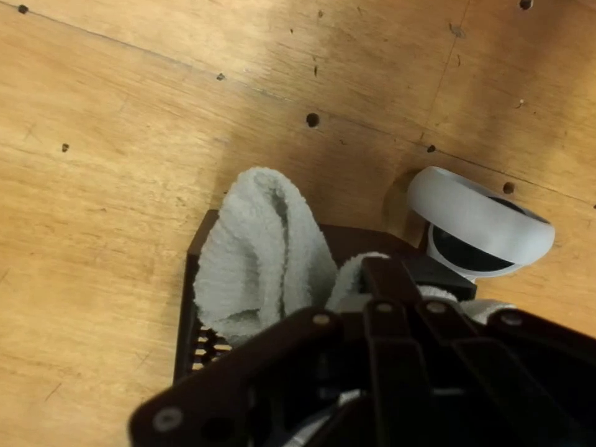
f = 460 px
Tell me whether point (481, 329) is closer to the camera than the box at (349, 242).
Yes
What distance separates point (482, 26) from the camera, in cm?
32.2cm
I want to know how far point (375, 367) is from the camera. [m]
0.093m
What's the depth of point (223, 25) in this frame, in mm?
302mm
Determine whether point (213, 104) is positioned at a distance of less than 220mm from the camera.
No
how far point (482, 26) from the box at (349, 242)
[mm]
184mm
